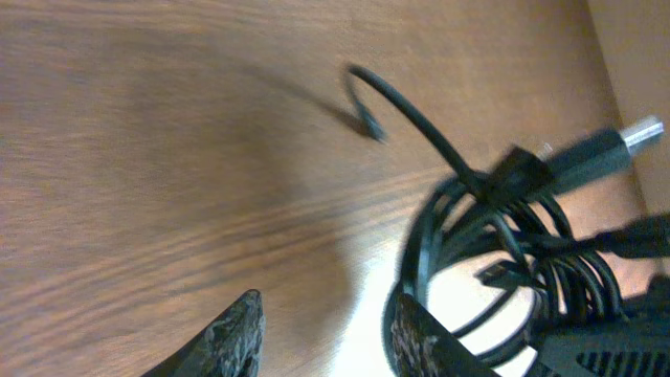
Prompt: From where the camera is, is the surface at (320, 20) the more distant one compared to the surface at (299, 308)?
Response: yes

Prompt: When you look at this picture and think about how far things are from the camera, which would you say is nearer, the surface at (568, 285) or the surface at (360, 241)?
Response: the surface at (568, 285)

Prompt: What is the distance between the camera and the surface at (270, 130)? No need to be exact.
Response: 25 centimeters

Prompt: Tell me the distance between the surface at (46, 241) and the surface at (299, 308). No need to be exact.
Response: 15 centimeters

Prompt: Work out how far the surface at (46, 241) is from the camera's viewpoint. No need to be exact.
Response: 17 centimeters

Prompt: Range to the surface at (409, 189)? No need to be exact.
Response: 31 centimeters

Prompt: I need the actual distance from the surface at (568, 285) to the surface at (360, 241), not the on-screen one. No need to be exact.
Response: 14 centimeters

